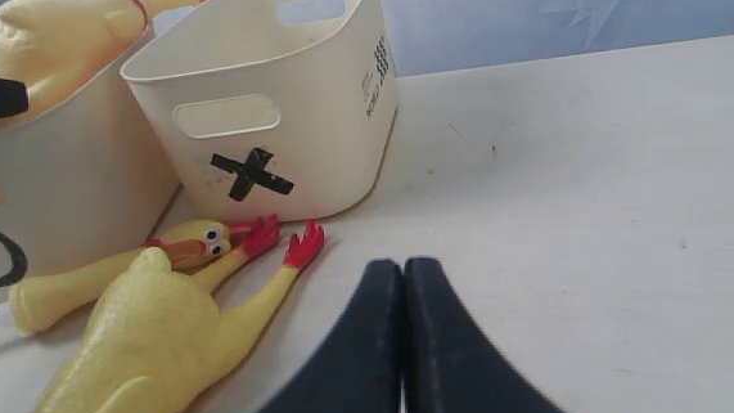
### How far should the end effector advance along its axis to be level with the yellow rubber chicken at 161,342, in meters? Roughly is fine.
Estimated 0.18m.

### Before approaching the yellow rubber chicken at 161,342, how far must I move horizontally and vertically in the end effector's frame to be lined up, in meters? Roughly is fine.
The gripper should go 0.13m to the left and 0.15m down.

